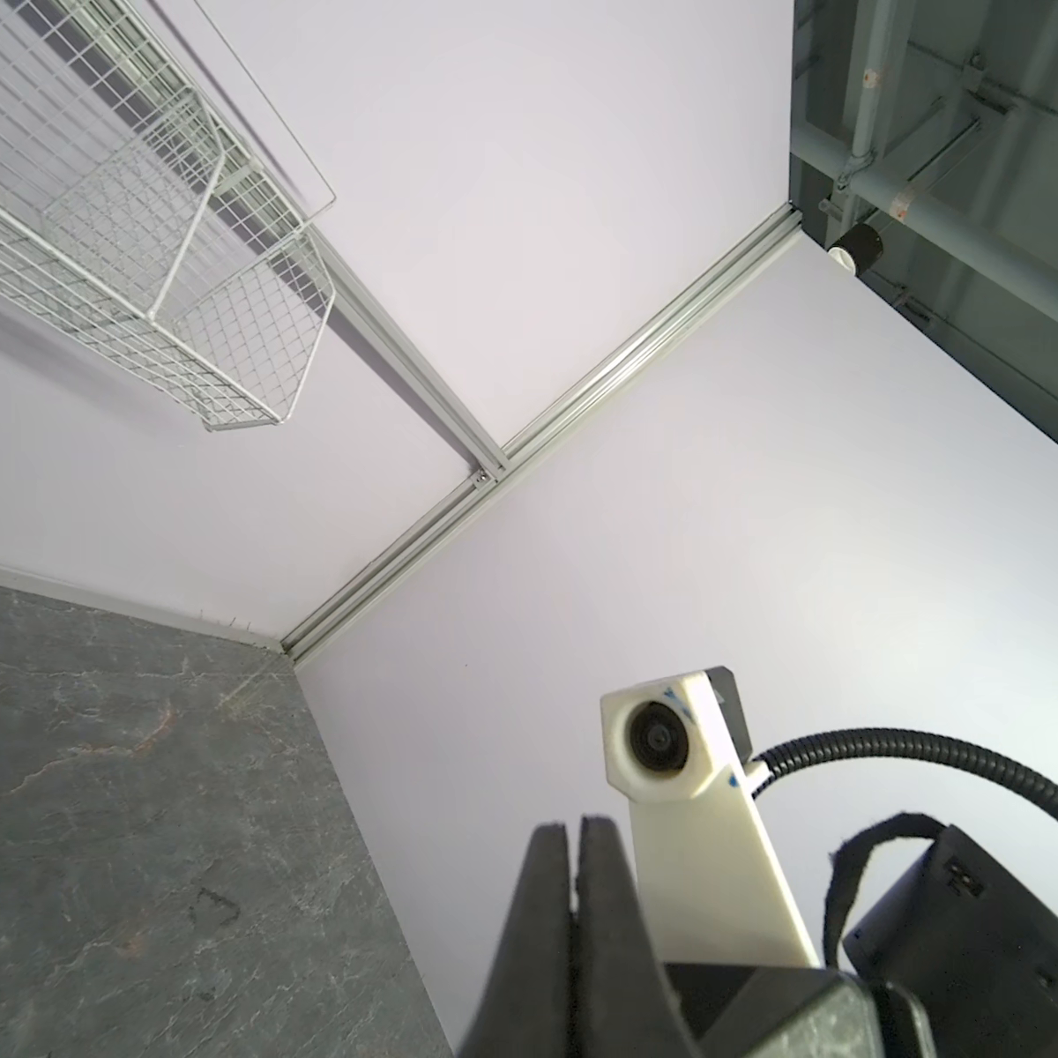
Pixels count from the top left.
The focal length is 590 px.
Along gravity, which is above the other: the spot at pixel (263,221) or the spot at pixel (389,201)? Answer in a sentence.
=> The spot at pixel (389,201) is higher.
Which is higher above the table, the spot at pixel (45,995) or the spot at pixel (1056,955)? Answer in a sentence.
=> It's the spot at pixel (1056,955).
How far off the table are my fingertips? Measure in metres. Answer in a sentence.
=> The tips are 0.380 m up.
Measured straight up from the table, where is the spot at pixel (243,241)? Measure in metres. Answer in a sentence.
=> It's 0.343 m up.
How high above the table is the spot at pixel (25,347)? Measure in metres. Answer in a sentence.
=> It's 0.170 m up.
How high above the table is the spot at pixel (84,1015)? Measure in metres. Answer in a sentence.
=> It's 0.000 m up.
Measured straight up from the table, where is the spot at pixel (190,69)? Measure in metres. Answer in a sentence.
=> It's 0.396 m up.
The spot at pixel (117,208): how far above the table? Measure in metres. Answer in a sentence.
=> It's 0.297 m up.
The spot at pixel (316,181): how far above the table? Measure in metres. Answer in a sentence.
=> Its height is 0.416 m.
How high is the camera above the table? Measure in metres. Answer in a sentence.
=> The camera is at 0.414 m.
